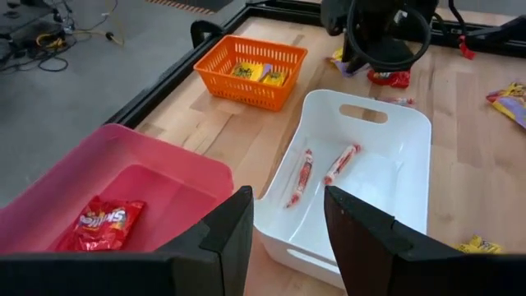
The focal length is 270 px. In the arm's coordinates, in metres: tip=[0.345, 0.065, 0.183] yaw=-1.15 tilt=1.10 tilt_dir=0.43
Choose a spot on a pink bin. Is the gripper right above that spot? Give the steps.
Pink bin: at (123, 178)
Where the gripper would land: below the image
Error right in the image ≈ -0.202 m
Error up in the image ≈ 0.151 m
Image right, in the arm's axes = (cos(yaw), sin(yaw)) = (cos(-1.15), sin(-1.15)) = (0.408, -0.913)
Image up, in the arm's axes = (-sin(yaw), cos(yaw)) = (0.913, 0.408)
Move = error right * image right + error up * image up = -0.202 * (0.408, -0.913) + 0.151 * (0.913, 0.408) = (0.055, 0.246) m
Goal = tip + move = (0.345, 0.065) + (0.055, 0.246) = (0.400, 0.311) m
Distance to move = sqrt(0.055^2 + 0.246^2) = 0.252 m
Lined up (within 0.02 m)? 0.252 >= 0.02, so no
